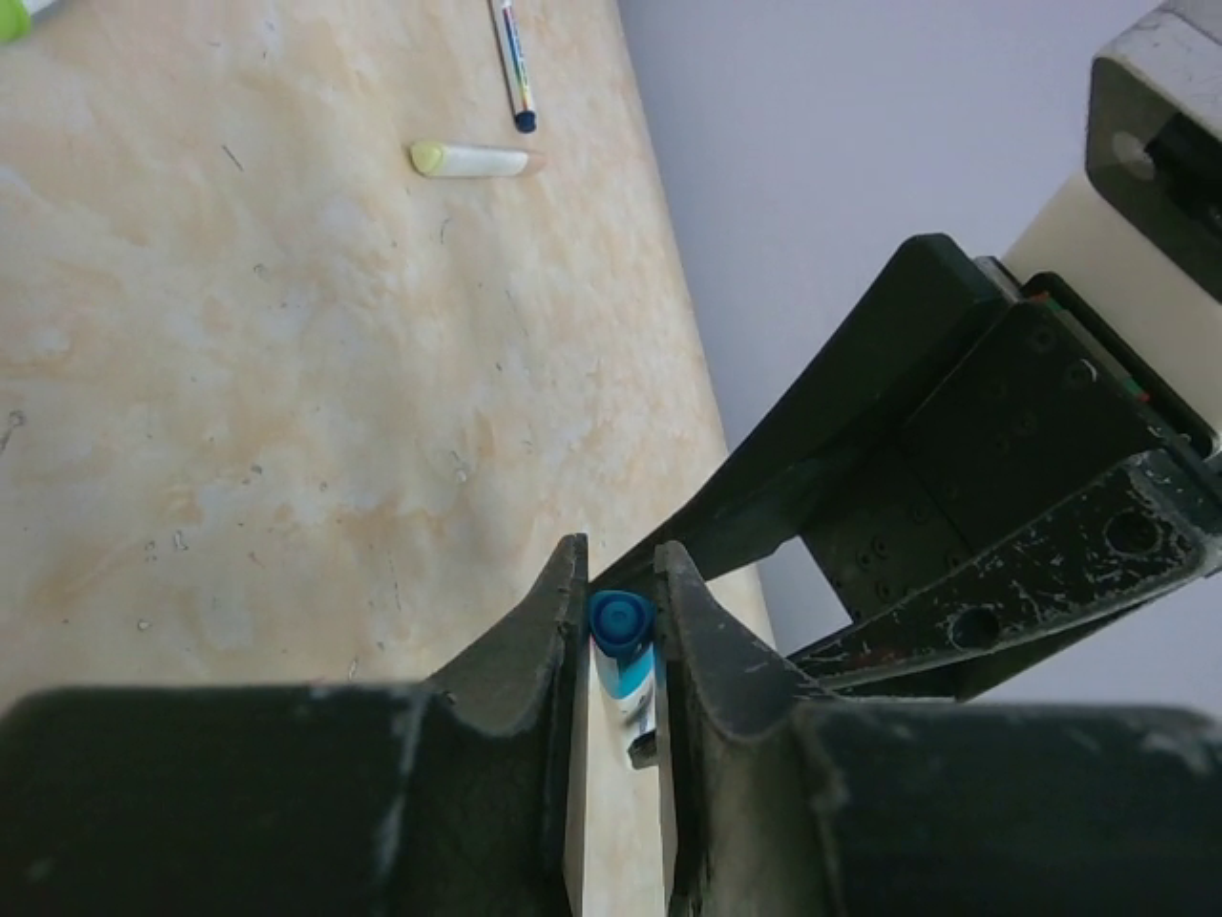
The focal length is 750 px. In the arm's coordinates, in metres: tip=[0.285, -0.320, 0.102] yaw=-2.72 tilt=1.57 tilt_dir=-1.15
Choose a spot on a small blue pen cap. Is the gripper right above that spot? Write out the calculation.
Small blue pen cap: at (621, 616)
Spot straight below the gripper: (290, 642)
Gap right in the image ≈ -0.010 m (measured parallel to the ground, though from here the point appears right of the landing spot)
Gap up in the image ≈ -0.019 m (measured parallel to the ground, though from here the point appears above the landing spot)
Image right, in the arm's axes = (cos(yaw), sin(yaw)) = (cos(-2.72), sin(-2.72)) = (-0.912, -0.409)
Image up, in the arm's axes = (-sin(yaw), cos(yaw)) = (0.409, -0.912)
Move = gap right * image right + gap up * image up = -0.010 * (-0.912, -0.409) + (-0.019) * (0.409, -0.912) = (0.001, 0.021) m
Goal = tip + move = (0.285, -0.320) + (0.001, 0.021) = (0.286, -0.299) m
Length of the move = sqrt(0.001^2 + 0.021^2) = 0.021 m
Lined up (within 0.02 m)? 0.021 >= 0.02, so no
